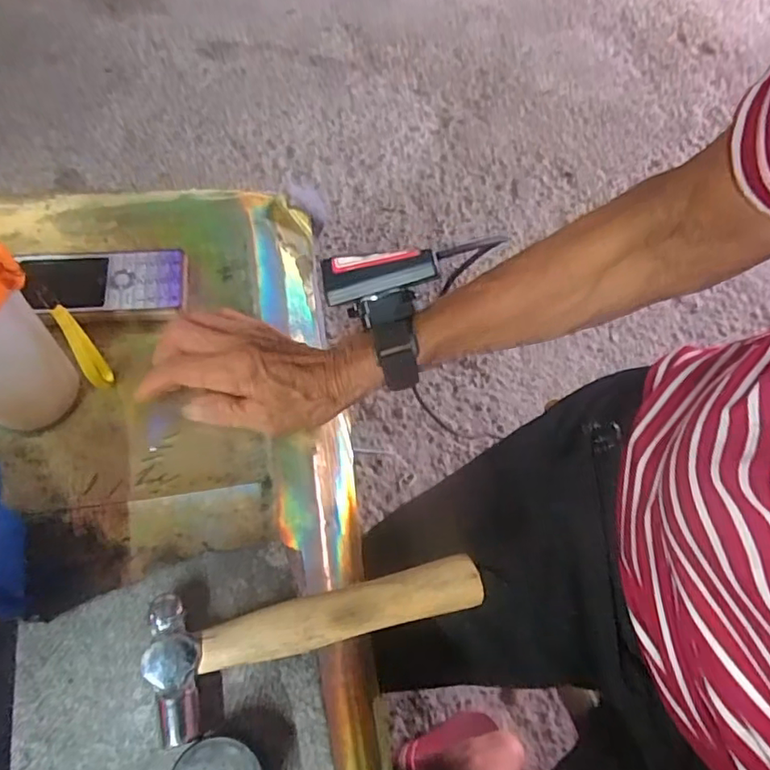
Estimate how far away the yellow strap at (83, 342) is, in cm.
34.5
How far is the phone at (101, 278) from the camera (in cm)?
40.5
